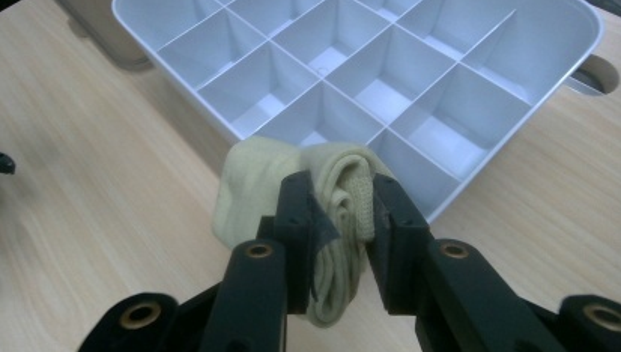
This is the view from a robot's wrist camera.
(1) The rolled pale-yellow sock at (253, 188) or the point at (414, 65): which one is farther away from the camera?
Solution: point at (414, 65)
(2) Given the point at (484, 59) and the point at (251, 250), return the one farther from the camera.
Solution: point at (484, 59)
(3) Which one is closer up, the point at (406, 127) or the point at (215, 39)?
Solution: point at (406, 127)
